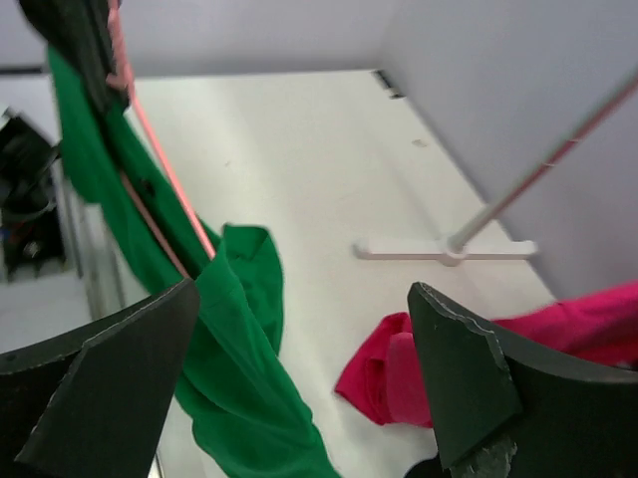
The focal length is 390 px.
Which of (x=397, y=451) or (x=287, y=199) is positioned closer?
(x=397, y=451)

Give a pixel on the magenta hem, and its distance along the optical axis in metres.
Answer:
(399, 378), 0.413 metres

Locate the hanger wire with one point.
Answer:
(173, 181)

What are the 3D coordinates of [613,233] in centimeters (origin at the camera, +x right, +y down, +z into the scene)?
(49.0, -1.9, 64.3)

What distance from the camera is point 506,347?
3.35 inches

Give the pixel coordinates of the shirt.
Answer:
[229, 378]

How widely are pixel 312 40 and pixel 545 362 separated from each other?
0.961 metres

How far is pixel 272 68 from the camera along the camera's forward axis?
3.011 ft

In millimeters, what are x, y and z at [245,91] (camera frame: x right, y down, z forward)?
(-147, -307, 776)

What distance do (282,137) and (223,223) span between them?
0.734 feet

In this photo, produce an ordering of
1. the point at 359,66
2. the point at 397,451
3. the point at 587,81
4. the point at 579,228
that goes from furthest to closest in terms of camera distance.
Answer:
1. the point at 359,66
2. the point at 579,228
3. the point at 587,81
4. the point at 397,451

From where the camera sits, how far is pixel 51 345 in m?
0.082

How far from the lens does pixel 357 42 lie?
0.945 metres

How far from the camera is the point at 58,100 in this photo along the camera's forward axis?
0.916ft

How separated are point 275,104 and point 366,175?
236mm

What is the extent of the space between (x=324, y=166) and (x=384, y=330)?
1.044 ft

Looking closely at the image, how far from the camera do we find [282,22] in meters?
0.829

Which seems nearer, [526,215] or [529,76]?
[529,76]

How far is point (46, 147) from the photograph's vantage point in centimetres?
47.2

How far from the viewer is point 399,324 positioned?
1.895 feet
